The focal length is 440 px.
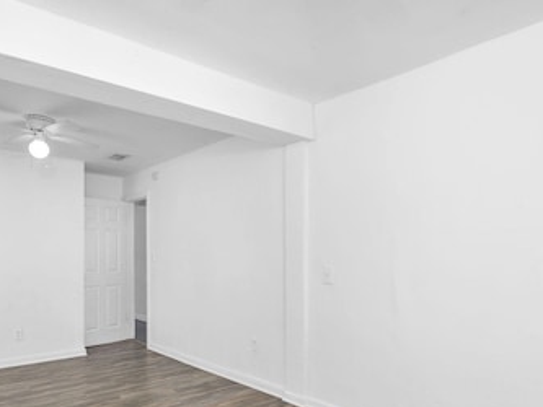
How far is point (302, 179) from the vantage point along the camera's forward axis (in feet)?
12.1

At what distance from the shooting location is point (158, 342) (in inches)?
218

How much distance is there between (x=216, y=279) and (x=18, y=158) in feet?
9.09

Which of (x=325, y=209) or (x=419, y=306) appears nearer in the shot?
(x=419, y=306)

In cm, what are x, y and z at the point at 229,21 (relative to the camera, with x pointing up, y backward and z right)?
(94, -246, -22)

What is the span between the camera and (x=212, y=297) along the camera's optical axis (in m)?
4.68

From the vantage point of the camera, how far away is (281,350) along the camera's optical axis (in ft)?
12.6

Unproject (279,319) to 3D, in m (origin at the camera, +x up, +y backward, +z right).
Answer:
(-1.09, -3.89, 0.08)

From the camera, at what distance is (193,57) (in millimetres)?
2875

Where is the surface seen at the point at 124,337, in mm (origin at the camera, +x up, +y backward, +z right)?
(-2046, -6370, -2188)

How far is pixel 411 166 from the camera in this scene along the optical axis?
2.96 metres

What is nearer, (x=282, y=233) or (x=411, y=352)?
(x=411, y=352)

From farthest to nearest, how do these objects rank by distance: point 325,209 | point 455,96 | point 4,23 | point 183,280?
point 183,280 > point 325,209 > point 455,96 > point 4,23

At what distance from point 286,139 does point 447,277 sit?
1725 millimetres

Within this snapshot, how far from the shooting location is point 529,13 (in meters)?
2.37

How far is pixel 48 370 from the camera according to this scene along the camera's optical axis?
4716mm

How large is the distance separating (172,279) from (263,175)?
206 cm

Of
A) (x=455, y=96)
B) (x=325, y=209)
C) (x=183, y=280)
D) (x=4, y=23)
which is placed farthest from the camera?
(x=183, y=280)

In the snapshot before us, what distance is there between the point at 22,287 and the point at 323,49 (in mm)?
4471

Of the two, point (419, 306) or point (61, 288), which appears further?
point (61, 288)

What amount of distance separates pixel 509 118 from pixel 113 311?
18.5ft

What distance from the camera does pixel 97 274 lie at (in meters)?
6.16

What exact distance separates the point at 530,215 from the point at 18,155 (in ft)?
17.3
